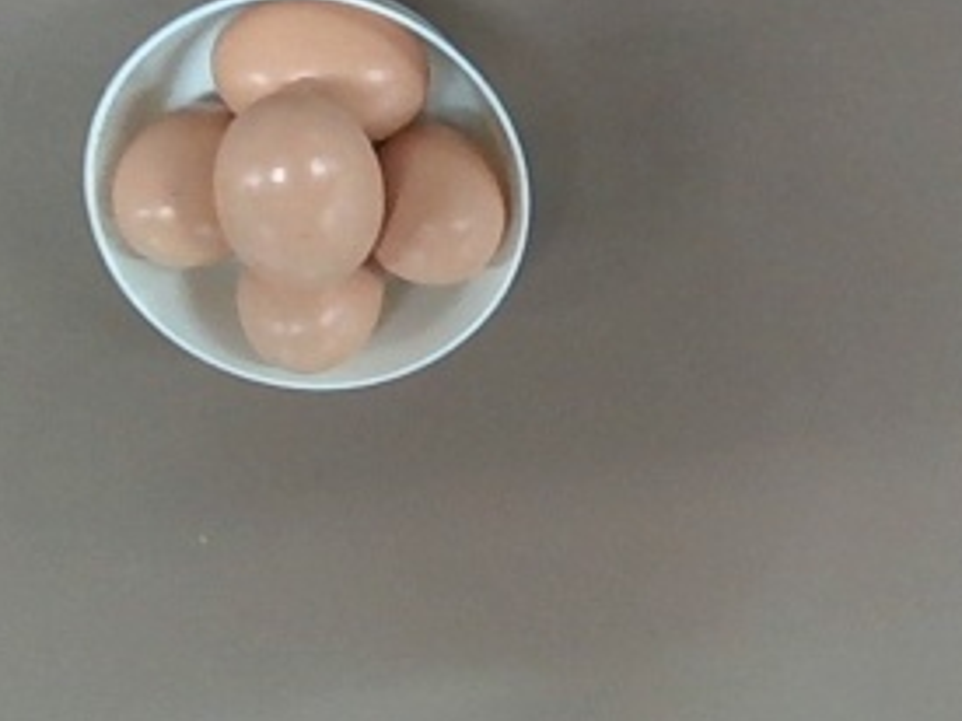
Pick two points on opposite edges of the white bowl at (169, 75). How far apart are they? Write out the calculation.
True size ≈ 11.5 cm
Edges: (165, 331), (449, 47)
Size in the image = √((449 - 165)² + (331 - 47)²) = 402 px
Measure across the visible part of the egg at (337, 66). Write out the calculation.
True size ≈ 5.5 cm
Edges: (217, 42), (426, 85)
Size in the image = √((426 - 217)² + (85 - 42)²) = 213 px
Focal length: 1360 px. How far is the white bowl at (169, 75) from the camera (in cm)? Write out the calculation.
Distance = focal length × true size / size in the image = 1360 × 11.5 / 402 = 38.9 cm
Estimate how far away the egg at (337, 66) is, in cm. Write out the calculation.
Distance = focal length × true size / size in the image = 1360 × 5.5 / 213 = 35.1 cm
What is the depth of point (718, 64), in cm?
40.0
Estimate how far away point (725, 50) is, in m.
0.397
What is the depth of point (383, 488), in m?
0.471
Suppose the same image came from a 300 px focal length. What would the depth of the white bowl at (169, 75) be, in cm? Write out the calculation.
Distance = focal length × true size / size in the image = 300 × 11.5 / 402 = 8.6 cm
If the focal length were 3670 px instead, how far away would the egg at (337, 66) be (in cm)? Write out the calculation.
Distance = focal length × true size / size in the image = 3670 × 5.5 / 213 = 94.8 cm
